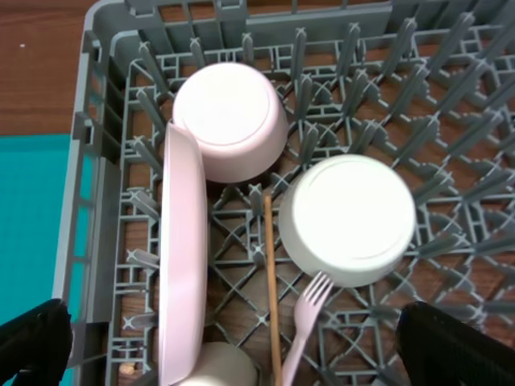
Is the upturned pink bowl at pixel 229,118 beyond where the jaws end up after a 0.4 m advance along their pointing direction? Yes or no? No.
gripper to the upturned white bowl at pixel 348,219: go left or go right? right
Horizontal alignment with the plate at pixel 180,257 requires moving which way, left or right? left
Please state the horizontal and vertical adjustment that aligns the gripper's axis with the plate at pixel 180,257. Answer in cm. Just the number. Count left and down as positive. (2.7, 3.1)
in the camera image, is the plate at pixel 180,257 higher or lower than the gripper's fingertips Higher.
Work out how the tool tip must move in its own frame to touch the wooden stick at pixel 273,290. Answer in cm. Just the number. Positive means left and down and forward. (-3.3, 14.2, 18.0)
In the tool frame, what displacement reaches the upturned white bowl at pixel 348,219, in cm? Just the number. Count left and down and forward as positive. (-8.8, 6.3, 17.0)
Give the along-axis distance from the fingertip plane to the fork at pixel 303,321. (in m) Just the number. 0.139
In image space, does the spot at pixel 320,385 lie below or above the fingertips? Below.
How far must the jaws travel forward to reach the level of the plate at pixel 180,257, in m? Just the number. 0.072
